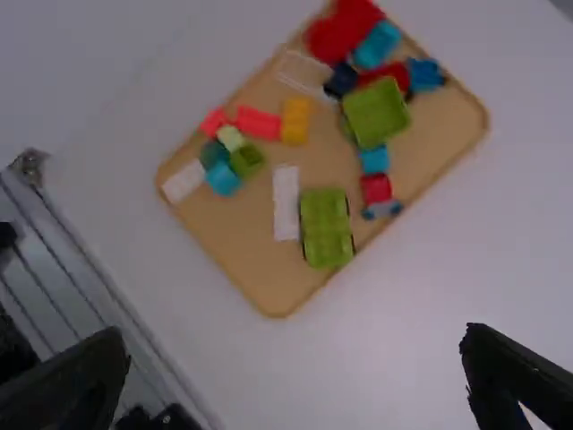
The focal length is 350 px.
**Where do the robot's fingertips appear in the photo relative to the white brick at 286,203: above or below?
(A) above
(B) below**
B

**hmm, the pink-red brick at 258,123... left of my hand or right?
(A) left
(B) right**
A

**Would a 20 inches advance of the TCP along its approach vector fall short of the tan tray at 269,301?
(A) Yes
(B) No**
B

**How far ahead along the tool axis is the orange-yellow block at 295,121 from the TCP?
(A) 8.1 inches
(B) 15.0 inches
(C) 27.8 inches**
B

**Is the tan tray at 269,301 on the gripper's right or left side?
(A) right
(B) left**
B

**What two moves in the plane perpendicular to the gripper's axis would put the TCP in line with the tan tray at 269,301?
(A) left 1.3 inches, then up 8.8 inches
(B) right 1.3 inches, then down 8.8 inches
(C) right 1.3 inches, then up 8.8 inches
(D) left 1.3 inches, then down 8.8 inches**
D

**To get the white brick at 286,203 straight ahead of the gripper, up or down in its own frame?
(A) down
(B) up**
A

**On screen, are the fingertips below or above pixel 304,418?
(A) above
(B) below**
A

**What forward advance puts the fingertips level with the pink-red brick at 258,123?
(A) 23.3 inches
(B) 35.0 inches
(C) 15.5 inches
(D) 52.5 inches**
C

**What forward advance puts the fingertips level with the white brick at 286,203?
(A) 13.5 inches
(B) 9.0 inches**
A

